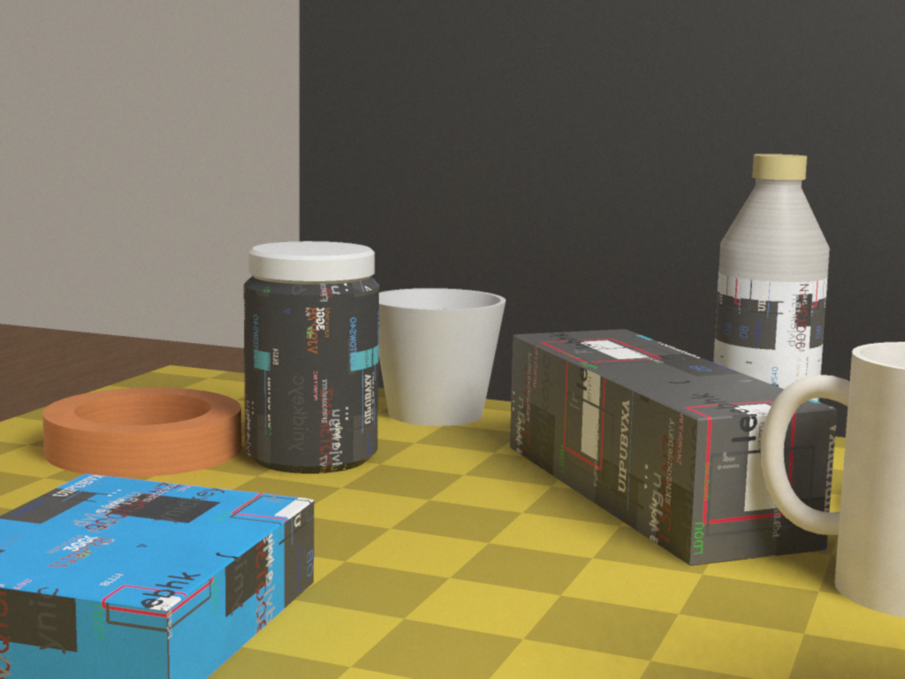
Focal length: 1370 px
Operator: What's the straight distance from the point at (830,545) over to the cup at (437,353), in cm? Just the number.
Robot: 28.0
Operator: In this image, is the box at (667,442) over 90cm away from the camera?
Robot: Nope
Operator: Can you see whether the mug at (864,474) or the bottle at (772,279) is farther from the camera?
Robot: bottle
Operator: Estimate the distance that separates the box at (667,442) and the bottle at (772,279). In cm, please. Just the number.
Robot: 19.2
